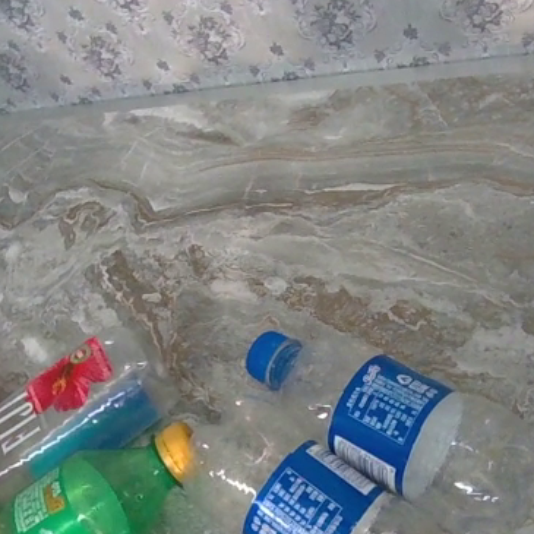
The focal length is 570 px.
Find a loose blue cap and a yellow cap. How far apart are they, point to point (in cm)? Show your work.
Loose blue cap: at (272, 357), depth ≈ 31.3 cm
Yellow cap: at (176, 451), depth ≈ 29.4 cm
Difference across the image ≈ 6.8 cm
Depth difference = 31.3 - 29.4 = 1.9 cm
Total distance = √(difference across the image² + depth difference²) = √(6.8² + 1.9²) = 7.1 cm
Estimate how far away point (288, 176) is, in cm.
43.5
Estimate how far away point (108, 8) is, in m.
0.498
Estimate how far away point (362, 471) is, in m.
0.265
